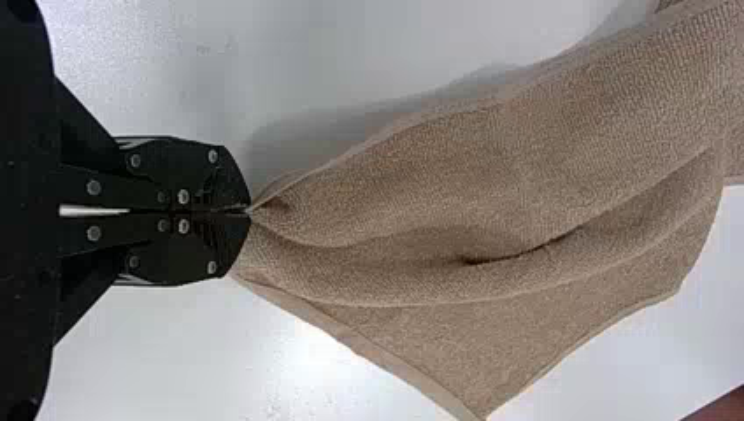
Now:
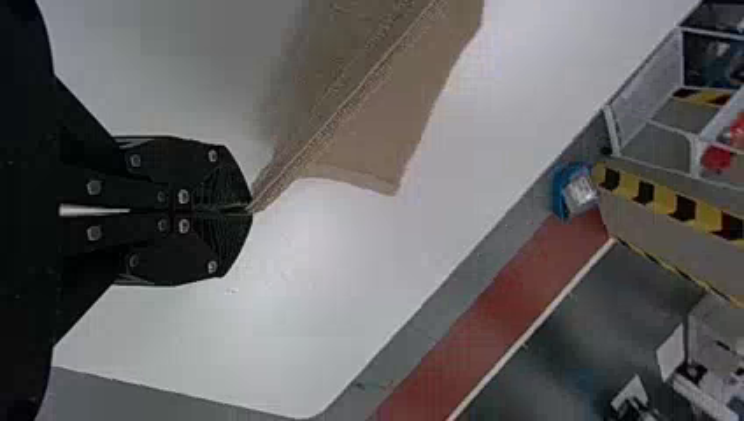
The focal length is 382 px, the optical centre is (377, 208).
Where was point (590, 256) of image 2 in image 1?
out of view
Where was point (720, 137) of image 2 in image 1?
out of view
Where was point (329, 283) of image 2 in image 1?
out of view
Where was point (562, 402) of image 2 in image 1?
out of view
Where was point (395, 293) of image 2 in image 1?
out of view
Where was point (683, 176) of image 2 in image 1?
out of view
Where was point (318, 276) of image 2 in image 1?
out of view
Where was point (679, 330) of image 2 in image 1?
out of view
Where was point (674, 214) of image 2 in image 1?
out of view
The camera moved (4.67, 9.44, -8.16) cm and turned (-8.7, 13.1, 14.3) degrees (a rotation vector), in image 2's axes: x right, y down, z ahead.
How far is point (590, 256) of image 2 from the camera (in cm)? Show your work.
Match in image 1: out of view, so can't triangulate
Estimated depth ≈ 276.1 cm
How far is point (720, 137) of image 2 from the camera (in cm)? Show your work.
Match in image 1: out of view, so can't triangulate
Estimated depth ≈ 169.1 cm
